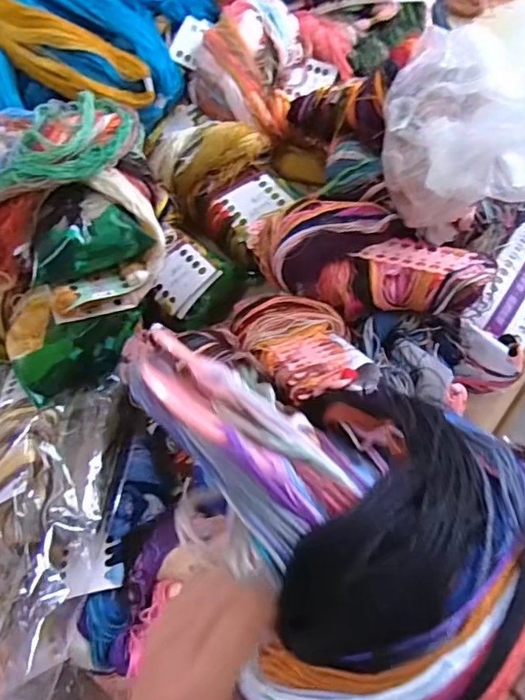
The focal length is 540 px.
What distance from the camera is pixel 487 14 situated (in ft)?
2.926

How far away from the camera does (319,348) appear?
55.3 centimetres

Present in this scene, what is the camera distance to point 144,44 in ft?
2.423

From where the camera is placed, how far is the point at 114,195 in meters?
0.624

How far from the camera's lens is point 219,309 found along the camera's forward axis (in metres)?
0.753

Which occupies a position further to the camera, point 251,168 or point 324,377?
point 251,168

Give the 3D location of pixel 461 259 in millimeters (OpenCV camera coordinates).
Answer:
(223, -100, 590)

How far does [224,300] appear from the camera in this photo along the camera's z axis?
0.757 metres

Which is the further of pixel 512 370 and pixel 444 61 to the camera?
pixel 512 370

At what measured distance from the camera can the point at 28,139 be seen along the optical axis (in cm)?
61.0

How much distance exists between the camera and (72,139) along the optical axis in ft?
2.012

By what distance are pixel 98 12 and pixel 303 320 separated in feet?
1.648

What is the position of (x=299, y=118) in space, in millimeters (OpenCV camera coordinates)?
(54, -327, 772)

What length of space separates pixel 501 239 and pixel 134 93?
1.703 feet

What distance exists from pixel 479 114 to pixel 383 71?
0.646 feet

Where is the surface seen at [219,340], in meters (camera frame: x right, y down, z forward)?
(-0.048, -0.010, 0.620)

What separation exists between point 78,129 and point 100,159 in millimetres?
36

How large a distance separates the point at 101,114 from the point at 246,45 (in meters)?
0.249

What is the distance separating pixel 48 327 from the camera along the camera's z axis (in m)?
0.642

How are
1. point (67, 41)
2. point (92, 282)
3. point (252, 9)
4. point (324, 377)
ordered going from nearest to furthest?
1. point (324, 377)
2. point (92, 282)
3. point (67, 41)
4. point (252, 9)

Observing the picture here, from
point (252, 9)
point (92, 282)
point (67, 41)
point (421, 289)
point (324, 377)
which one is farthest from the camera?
point (252, 9)

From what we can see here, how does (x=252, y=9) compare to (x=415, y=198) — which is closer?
(x=415, y=198)

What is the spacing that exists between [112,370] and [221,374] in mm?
559
